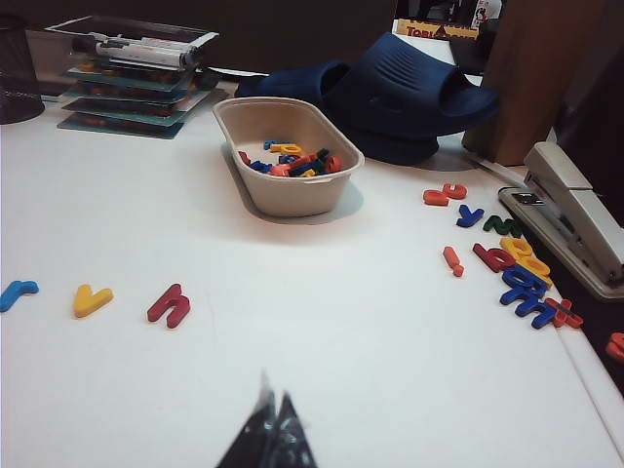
The distance separating the stapler at (574, 217) from the fingertips is 35 centimetres.
